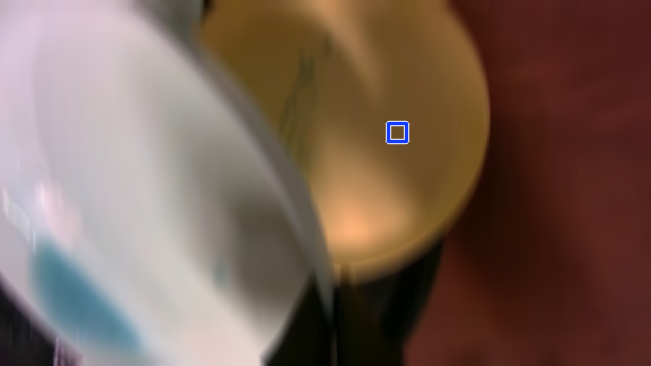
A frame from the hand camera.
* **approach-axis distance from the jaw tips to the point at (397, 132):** 5 inches
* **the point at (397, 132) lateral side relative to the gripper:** Right
